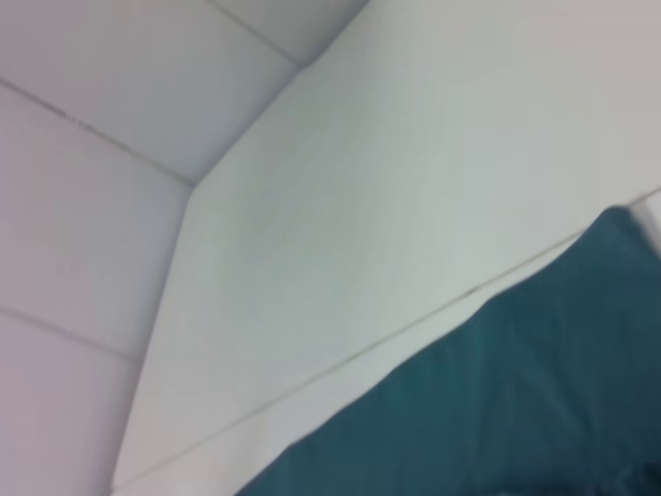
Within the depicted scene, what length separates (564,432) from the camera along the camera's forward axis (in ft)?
1.159

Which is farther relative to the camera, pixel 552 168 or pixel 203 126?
pixel 203 126

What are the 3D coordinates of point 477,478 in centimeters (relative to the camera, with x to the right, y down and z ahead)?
(8.7, 14.0, 38.8)

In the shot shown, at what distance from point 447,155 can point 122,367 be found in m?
0.705

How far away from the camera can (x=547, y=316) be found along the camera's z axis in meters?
0.398

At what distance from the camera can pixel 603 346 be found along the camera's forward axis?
14.06 inches

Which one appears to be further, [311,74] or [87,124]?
[87,124]

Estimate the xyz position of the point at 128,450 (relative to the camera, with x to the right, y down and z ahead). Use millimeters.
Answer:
(-302, 288, 915)

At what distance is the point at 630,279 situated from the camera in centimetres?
36.2

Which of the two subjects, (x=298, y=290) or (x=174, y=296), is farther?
(x=174, y=296)

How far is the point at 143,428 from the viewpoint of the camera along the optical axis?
2.979 feet

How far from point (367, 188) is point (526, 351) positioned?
0.311 meters

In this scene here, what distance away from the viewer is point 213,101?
3.513 ft

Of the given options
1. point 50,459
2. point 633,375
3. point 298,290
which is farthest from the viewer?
point 50,459

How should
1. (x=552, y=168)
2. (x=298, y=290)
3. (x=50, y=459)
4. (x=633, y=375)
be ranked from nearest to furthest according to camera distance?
(x=633, y=375) < (x=552, y=168) < (x=298, y=290) < (x=50, y=459)

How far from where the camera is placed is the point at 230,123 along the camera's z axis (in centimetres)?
110.9

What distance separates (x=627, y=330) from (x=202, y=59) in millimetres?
831

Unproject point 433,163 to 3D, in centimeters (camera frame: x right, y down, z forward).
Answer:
(9.0, -8.2, 58.4)

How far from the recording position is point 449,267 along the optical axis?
49.9 cm

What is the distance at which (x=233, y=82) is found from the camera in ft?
3.405

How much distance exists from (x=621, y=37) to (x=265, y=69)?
66.4cm

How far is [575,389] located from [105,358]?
83.8cm

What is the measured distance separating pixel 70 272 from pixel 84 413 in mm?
228
